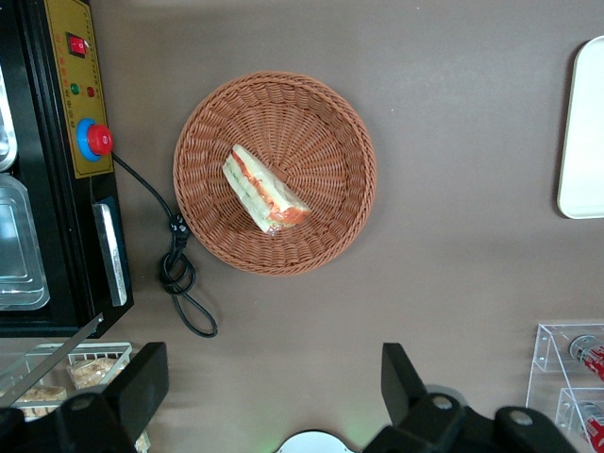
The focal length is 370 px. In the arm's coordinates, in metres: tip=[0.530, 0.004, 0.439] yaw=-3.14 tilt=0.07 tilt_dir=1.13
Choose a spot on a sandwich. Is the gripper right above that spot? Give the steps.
Sandwich: pixel (265, 189)
Going straight down, the gripper lands at: (301, 210)
Gap right in the image ~ -0.047 m
Gap up in the image ~ 0.032 m
Image right, in the arm's axes = (cos(yaw), sin(yaw)) = (cos(-3.14), sin(-3.14)) = (-1.000, -0.002)
Image up, in the arm's axes = (-sin(yaw), cos(yaw)) = (0.002, -1.000)
Move = gap right * image right + gap up * image up = -0.047 * (-1.000, -0.002) + 0.032 * (0.002, -1.000) = (0.047, -0.032) m
Target = tip + move = (0.530, 0.004) + (0.047, -0.032) = (0.577, -0.028) m
Length of the move = sqrt(0.047**2 + (-0.032)**2) = 0.057 m
Lined up (within 0.02 m)? 0.057 >= 0.02, so no
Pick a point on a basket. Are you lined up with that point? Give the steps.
Basket: pixel (321, 113)
Going straight down, the gripper lands at: (301, 210)
Gap right in the image ~ 0.027 m
Gap up in the image ~ 0.133 m
Image right, in the arm's axes = (cos(yaw), sin(yaw)) = (cos(-3.14), sin(-3.14)) = (-1.000, -0.002)
Image up, in the arm's axes = (-sin(yaw), cos(yaw)) = (0.002, -1.000)
Move = gap right * image right + gap up * image up = 0.027 * (-1.000, -0.002) + 0.133 * (0.002, -1.000) = (-0.027, -0.133) m
Target = tip + move = (0.530, 0.004) + (-0.027, -0.133) = (0.503, -0.129) m
Length of the move = sqrt((-0.027)**2 + (-0.133)**2) = 0.136 m
Lined up (within 0.02 m)? 0.136 >= 0.02, so no
